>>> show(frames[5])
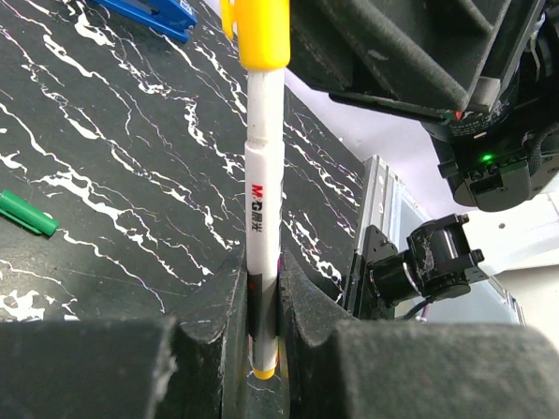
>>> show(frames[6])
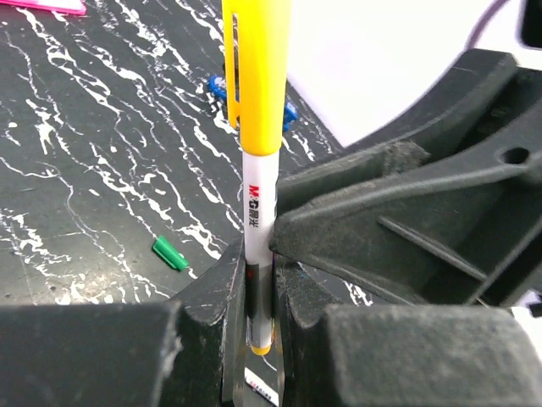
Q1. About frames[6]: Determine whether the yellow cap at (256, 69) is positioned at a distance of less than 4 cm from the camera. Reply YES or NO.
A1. NO

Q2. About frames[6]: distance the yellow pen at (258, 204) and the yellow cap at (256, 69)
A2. The distance separating the yellow pen at (258, 204) and the yellow cap at (256, 69) is roughly 3.9 cm.

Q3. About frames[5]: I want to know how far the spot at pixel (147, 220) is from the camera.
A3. The spot at pixel (147, 220) lies at roughly 32.3 cm from the camera.

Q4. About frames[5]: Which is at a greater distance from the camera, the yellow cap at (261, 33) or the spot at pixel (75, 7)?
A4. In terms of distance to the camera, between the yellow cap at (261, 33) and the spot at pixel (75, 7) the larger belongs to the spot at pixel (75, 7).

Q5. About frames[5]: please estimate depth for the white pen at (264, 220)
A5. From where the picture was taken, the white pen at (264, 220) is about 9.7 cm away.

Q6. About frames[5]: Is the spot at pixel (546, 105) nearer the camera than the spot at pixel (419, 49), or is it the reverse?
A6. Comparing the spot at pixel (546, 105) with the spot at pixel (419, 49), the nearer to the camera is the spot at pixel (419, 49).

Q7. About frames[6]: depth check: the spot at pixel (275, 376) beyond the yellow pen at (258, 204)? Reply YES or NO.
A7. YES

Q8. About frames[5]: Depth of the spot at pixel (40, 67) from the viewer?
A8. Seen from the camera, the spot at pixel (40, 67) lies at a depth of 31.8 cm.

